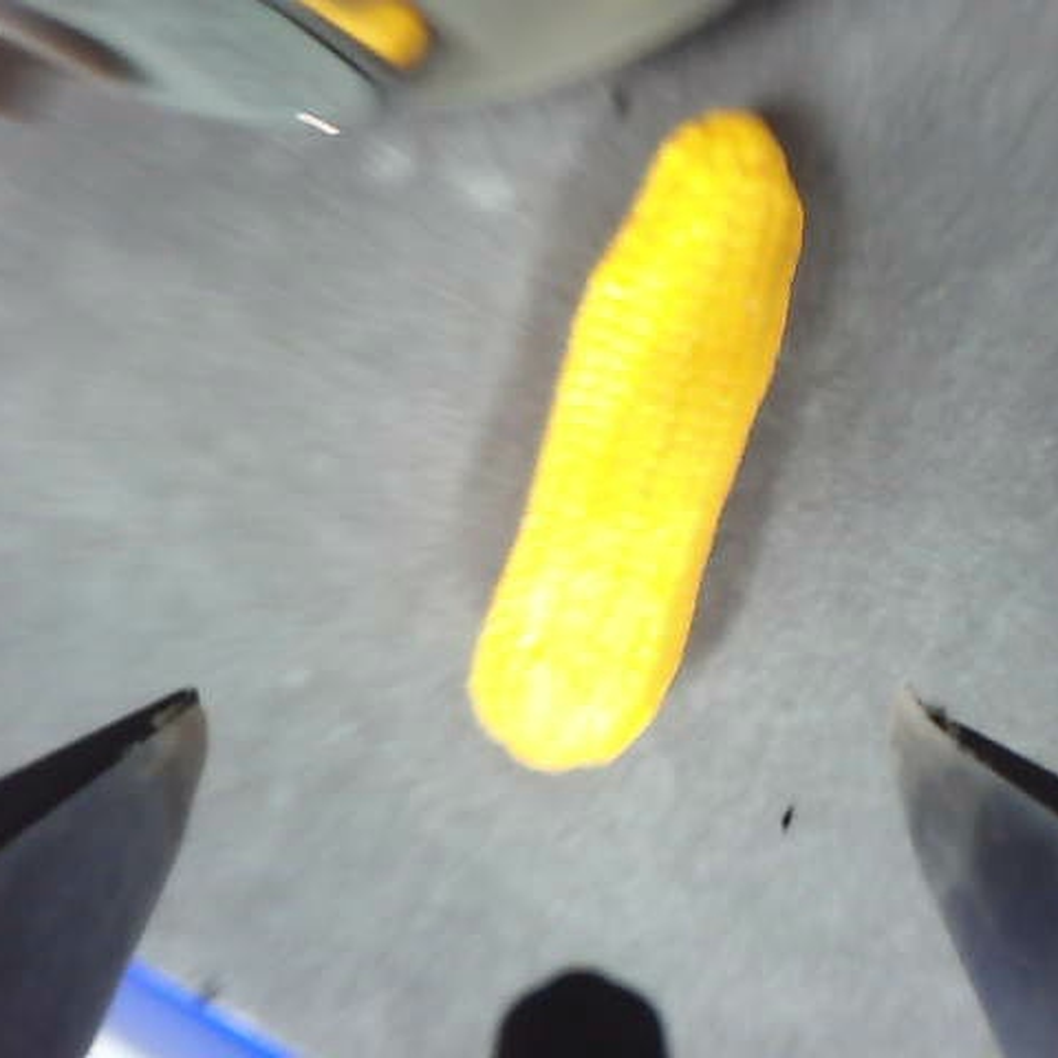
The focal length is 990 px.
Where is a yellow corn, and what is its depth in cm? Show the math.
Position in the image: (679, 318)
Endpoints: (537, 768), (747, 113)
Span in pixels = √((747 - 537)² + (768 - 113)²) = 688 px
True span ≈ 13.7 cm
Depth = focal length × true span / span in pixels = 990 × 13.7 / 688 = 19.7 cm
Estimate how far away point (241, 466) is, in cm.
24.5
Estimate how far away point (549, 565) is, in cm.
19.9
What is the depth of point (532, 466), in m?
0.232
